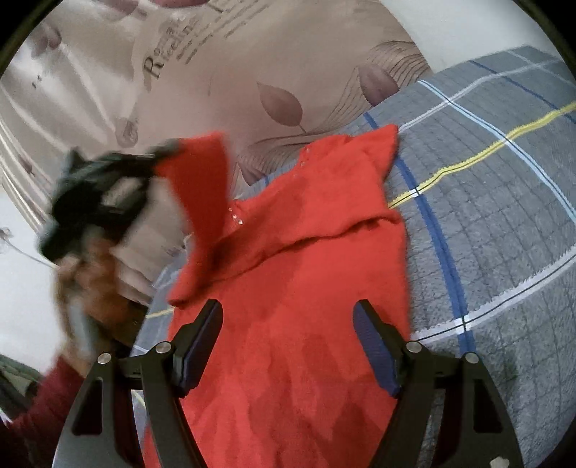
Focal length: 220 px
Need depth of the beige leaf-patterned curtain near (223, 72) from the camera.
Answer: around 240 mm
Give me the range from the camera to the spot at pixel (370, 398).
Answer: around 88 mm
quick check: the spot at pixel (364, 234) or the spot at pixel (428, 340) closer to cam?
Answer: the spot at pixel (428, 340)
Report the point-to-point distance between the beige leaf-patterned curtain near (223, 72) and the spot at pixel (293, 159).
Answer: around 189 mm
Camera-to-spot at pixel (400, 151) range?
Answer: around 189 mm
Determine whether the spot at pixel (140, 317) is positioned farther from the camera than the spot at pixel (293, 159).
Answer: yes
